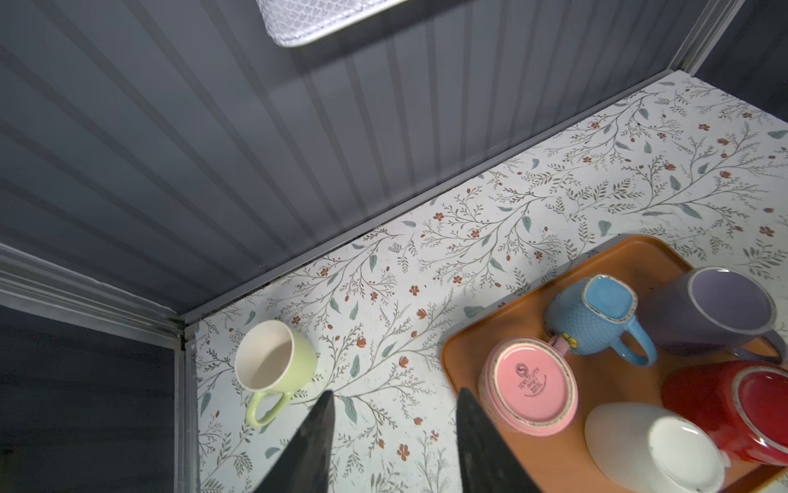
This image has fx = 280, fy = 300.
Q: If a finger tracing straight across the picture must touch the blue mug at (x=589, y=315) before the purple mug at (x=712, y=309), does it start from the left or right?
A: Left.
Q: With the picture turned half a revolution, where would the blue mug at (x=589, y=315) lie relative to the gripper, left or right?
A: Left.
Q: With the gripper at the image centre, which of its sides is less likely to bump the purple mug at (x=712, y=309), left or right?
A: Left.
